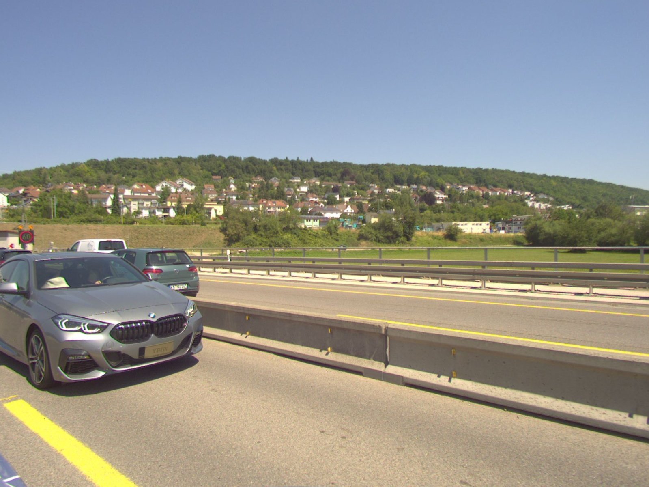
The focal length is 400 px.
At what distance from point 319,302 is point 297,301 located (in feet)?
2.12

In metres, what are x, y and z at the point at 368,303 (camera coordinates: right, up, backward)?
(1.11, -1.47, -10.32)

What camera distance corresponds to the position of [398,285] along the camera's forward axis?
13764mm

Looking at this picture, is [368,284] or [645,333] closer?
[645,333]

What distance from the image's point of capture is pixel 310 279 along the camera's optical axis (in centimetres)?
1648

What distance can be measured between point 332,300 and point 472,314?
368 centimetres

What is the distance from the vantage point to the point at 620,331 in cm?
688

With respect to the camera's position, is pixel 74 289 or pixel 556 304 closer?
pixel 74 289

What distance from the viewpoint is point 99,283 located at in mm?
5567

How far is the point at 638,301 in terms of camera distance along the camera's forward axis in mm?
9956

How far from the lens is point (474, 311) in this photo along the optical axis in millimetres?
9051

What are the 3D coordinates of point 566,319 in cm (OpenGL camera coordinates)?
(457, -141, -798)

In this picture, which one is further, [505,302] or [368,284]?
[368,284]

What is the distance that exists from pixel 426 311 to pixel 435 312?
0.23m

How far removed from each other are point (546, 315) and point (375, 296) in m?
4.51

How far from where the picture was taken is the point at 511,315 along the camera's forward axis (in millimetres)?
8503

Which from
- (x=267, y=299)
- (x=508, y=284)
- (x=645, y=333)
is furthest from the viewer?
(x=508, y=284)

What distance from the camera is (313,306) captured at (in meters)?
9.95

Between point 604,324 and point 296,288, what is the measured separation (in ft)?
29.2

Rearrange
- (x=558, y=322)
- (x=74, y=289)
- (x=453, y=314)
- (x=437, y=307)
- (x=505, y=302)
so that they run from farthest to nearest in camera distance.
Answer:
1. (x=505, y=302)
2. (x=437, y=307)
3. (x=453, y=314)
4. (x=558, y=322)
5. (x=74, y=289)

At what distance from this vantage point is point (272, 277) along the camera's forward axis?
1782 cm

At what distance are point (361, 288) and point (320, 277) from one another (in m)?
3.43

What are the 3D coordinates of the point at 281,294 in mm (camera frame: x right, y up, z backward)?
(-1339, -1523, -12516)
